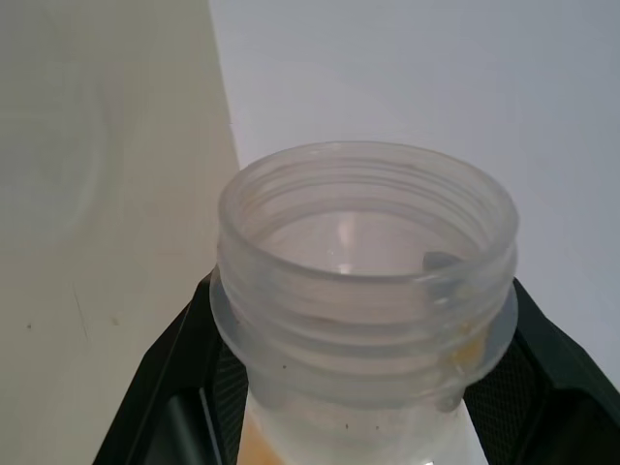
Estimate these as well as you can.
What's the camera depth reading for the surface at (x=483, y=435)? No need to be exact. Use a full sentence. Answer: The range from the camera to the surface at (x=483, y=435) is 7 centimetres.
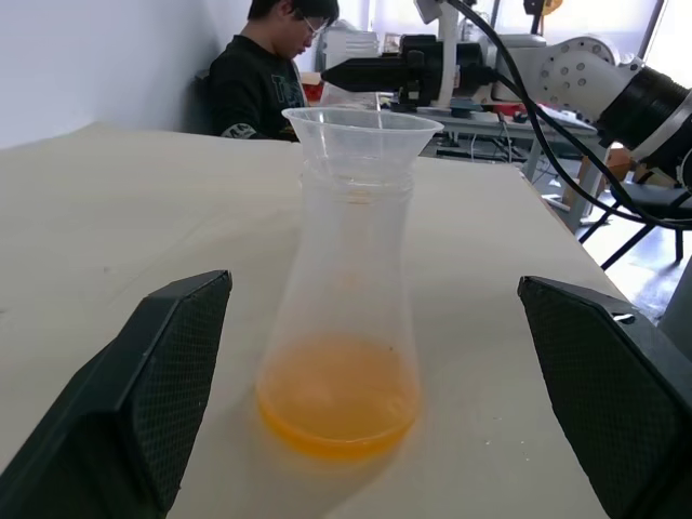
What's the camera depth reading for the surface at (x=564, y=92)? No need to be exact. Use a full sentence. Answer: The range from the camera to the surface at (x=564, y=92) is 35 centimetres.
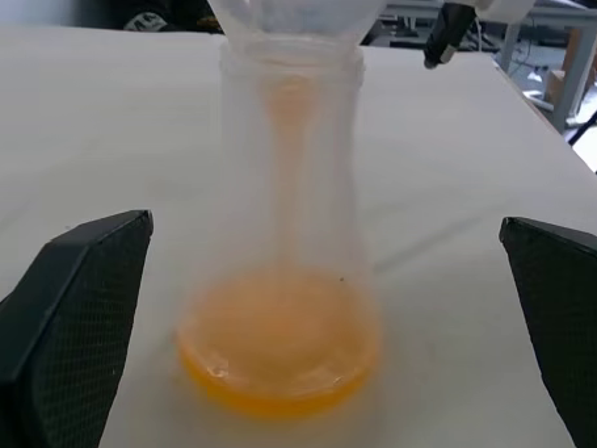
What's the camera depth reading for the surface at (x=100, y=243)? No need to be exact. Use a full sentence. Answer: The range from the camera to the surface at (x=100, y=243) is 8 centimetres.
